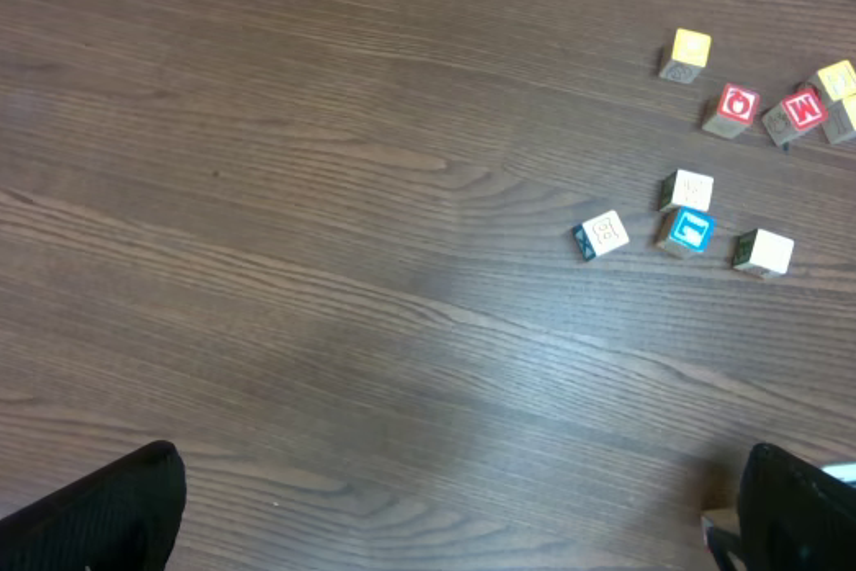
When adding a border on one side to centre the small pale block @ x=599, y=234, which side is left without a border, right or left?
Left.
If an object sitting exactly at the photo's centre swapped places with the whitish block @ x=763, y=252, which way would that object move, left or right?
Right.
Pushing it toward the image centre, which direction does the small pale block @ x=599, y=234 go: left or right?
Left.
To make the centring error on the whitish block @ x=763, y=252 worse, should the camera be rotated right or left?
Left.
